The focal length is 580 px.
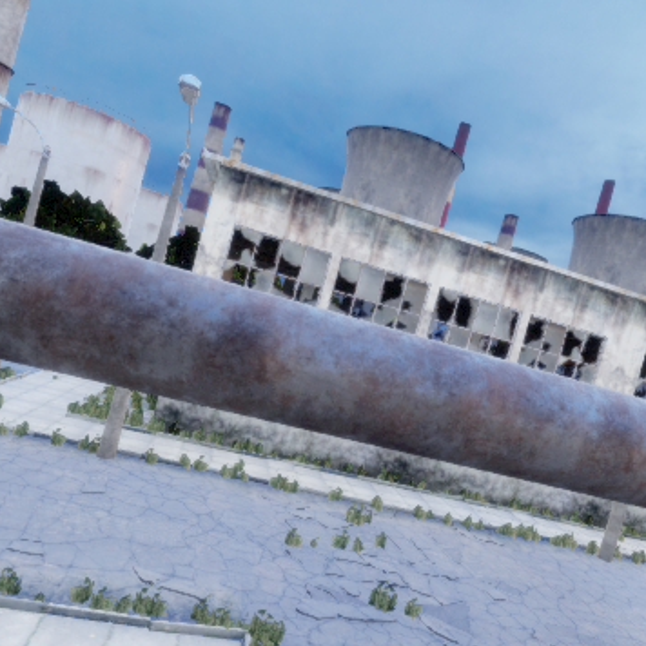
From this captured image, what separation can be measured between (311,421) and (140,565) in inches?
395

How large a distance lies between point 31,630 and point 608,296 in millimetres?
23044

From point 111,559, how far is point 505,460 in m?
10.4

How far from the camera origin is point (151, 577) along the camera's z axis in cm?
1063

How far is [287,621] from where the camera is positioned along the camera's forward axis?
10.3 m

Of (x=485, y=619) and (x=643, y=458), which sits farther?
(x=485, y=619)

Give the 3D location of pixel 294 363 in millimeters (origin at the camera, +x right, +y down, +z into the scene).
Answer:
(-113, 183, 2509)

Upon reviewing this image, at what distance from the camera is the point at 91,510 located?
1307 centimetres

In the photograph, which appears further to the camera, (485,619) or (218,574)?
(485,619)

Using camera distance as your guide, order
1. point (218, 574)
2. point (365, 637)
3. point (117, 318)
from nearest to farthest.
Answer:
1. point (117, 318)
2. point (365, 637)
3. point (218, 574)

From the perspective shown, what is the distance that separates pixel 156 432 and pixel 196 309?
19.5 m

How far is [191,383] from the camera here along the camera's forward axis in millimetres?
2506

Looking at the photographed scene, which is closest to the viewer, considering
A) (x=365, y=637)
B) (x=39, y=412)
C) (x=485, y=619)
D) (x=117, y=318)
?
(x=117, y=318)

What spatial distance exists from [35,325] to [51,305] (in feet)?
0.34

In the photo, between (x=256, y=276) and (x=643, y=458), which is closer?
(x=643, y=458)

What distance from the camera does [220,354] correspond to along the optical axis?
2.47 m

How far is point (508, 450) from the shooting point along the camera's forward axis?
2.69 meters

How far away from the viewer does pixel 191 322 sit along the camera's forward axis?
246 cm

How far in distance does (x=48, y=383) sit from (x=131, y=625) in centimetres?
1777

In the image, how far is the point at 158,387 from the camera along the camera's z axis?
2.53 meters

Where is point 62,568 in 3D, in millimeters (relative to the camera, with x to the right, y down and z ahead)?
(-4524, 4340, 10325)

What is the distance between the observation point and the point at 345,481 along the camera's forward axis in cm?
2101

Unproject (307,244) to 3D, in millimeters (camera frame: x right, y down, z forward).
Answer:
(-499, -2883, 22001)
